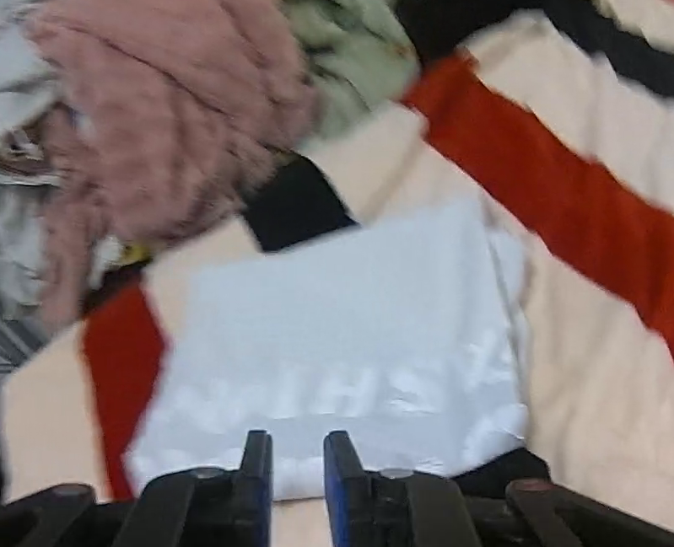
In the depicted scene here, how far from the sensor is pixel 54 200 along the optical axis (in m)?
1.119

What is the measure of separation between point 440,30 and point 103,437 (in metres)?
0.878

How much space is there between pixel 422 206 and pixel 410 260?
7.9cm

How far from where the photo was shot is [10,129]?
3.349 feet

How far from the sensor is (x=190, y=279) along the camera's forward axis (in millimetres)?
566

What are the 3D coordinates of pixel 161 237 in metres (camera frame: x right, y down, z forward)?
(-0.301, -0.064, 1.053)

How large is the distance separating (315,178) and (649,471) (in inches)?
16.07

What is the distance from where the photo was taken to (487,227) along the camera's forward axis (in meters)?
0.452

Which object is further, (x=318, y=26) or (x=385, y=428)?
(x=318, y=26)

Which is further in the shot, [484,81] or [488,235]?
[484,81]

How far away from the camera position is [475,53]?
59.4cm

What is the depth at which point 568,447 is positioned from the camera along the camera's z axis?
0.302 metres

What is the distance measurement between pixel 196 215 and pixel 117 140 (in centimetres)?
18.6

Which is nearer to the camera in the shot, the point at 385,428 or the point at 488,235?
the point at 385,428

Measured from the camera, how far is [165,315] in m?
0.558

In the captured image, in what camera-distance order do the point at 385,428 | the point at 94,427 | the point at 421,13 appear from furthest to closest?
the point at 421,13
the point at 94,427
the point at 385,428

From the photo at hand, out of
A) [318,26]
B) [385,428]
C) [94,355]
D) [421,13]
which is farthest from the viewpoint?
[318,26]

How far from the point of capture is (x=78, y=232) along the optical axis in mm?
1112

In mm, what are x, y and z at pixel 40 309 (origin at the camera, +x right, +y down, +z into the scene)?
(-605, 70, 1180)

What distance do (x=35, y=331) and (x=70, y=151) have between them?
23.20 inches

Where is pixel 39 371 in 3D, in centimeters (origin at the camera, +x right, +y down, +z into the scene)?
(-30.2, 9.8, 58.3)

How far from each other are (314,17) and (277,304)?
0.875 metres

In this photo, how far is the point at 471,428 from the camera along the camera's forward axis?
1.107ft
